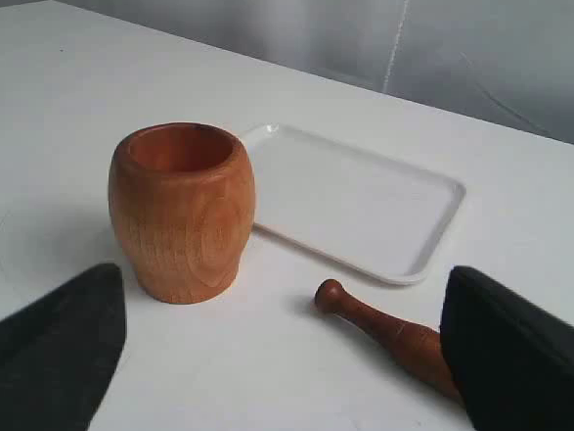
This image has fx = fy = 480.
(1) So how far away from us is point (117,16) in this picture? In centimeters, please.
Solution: ~99.4 centimeters
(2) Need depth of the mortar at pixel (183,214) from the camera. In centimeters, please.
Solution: ~29.6 centimeters
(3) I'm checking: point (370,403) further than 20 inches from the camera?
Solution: no
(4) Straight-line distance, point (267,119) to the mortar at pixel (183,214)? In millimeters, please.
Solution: ~345 millimeters
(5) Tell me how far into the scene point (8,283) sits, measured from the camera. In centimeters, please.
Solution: ~36.2 centimeters
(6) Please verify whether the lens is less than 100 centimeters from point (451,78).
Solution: yes
